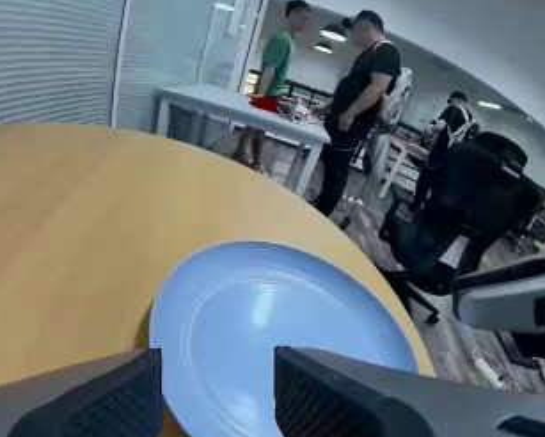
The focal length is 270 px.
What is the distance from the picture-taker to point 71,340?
0.18 meters

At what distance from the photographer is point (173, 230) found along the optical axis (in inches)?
14.07

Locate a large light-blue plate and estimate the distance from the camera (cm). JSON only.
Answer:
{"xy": [265, 347], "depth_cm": 24.9}

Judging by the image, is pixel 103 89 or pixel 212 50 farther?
pixel 212 50

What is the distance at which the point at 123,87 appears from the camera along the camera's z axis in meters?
1.11

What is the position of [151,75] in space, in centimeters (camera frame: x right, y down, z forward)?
(-66.7, -83.6, 133.7)

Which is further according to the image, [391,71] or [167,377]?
[391,71]

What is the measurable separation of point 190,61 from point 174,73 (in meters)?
0.28

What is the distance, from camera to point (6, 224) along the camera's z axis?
23.9cm

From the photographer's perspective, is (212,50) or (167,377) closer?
(167,377)

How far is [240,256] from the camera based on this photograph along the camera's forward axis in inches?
12.60

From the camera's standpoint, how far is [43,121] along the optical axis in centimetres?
70.3

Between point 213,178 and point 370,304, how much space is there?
388 millimetres

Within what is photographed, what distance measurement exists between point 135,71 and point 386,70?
1.59 m

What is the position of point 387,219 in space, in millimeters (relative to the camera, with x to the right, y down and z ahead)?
(712, 4, 1642)

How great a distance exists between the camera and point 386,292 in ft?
1.32

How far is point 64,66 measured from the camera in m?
0.70

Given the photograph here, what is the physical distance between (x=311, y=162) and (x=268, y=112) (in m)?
0.45
